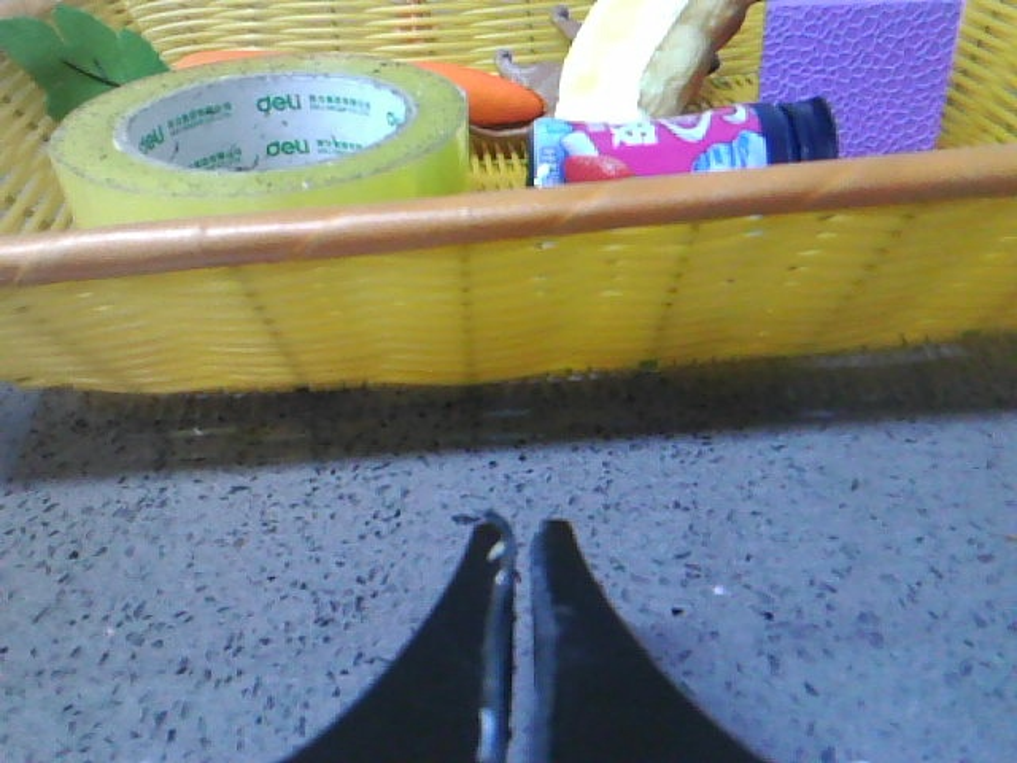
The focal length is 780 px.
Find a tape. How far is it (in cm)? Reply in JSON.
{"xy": [261, 134], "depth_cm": 26.1}
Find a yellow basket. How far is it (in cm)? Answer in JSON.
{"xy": [479, 301], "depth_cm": 16.3}
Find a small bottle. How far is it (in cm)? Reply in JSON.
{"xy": [685, 142], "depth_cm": 20.7}
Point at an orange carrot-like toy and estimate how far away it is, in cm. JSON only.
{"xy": [479, 91], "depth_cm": 31.4}
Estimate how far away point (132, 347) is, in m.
0.172
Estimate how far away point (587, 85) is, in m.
0.286
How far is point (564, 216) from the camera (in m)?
0.141
